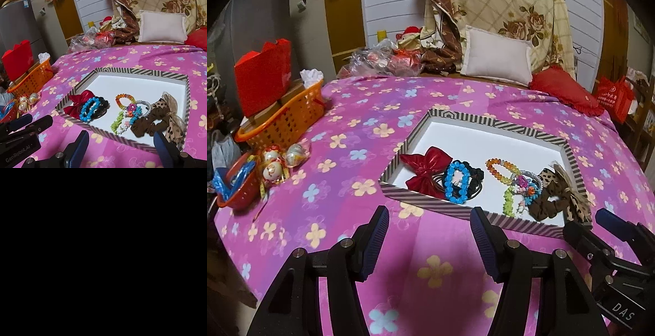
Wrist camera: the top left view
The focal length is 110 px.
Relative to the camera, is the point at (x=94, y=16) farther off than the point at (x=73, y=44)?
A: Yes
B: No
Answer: A
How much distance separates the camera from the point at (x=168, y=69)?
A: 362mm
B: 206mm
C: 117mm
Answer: A
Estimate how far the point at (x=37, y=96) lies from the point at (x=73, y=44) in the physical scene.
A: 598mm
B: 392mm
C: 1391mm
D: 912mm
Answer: A
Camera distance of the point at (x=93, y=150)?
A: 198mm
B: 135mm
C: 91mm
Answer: A
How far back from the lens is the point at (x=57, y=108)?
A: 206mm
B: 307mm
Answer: B
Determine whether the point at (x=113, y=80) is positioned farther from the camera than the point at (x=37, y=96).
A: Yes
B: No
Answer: B
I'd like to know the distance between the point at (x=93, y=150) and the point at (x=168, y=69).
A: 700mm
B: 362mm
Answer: B
